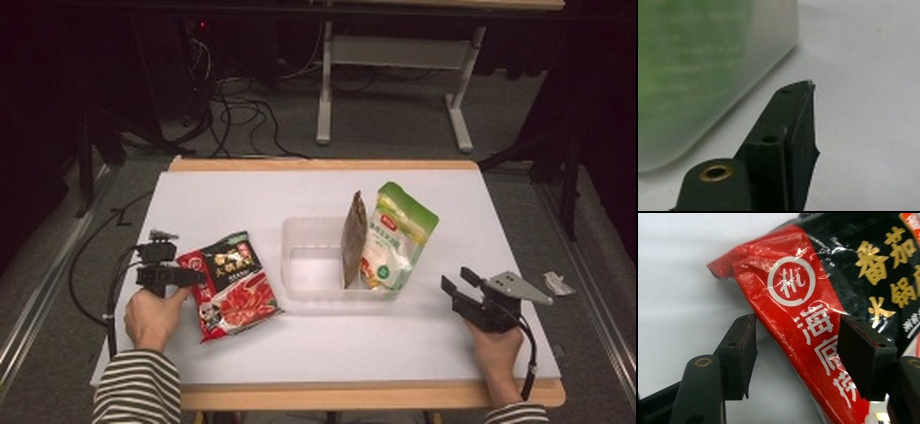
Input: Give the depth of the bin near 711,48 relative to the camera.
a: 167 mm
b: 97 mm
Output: a
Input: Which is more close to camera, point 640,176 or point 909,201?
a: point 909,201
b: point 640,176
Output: a
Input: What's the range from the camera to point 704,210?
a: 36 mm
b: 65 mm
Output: b
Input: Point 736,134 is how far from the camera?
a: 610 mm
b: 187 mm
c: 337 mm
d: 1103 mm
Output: b
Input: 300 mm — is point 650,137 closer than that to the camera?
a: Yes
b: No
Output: a
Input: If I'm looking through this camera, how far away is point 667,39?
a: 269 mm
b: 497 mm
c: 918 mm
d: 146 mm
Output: d
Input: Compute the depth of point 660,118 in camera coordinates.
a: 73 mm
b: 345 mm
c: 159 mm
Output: c
